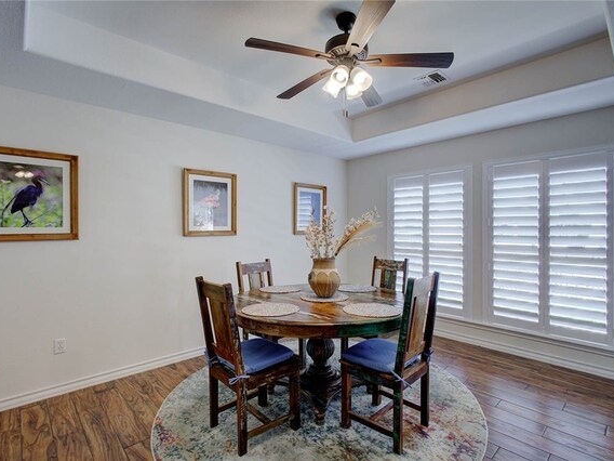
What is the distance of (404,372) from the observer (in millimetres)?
1953

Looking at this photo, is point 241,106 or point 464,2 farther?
point 241,106

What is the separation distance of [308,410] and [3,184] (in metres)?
2.81

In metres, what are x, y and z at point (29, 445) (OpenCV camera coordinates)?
(-1.71, 1.32, 2.11)

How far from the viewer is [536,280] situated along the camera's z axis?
10.7 ft

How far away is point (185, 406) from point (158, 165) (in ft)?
7.16

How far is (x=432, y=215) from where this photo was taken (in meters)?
4.11

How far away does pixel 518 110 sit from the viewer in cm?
303

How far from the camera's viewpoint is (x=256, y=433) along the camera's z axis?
1976 mm

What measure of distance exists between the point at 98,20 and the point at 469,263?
13.2 ft

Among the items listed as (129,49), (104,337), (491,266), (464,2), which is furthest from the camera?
(491,266)

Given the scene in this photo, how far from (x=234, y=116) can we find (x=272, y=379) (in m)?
2.39

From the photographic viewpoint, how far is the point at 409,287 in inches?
74.1

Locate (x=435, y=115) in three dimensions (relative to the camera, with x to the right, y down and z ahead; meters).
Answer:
(1.30, -1.17, 3.33)

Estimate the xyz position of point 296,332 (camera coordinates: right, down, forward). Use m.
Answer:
(-0.06, 0.59, 1.94)

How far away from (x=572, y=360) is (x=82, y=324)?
4.45 metres

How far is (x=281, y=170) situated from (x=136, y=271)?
205 cm

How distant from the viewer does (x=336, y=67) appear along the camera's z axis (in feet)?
6.77

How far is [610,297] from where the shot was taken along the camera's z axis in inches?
113

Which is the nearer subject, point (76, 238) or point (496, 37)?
point (496, 37)

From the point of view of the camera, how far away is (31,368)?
105 inches

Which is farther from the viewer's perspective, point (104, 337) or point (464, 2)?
point (104, 337)

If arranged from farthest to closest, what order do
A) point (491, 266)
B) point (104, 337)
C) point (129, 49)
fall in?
point (491, 266)
point (104, 337)
point (129, 49)
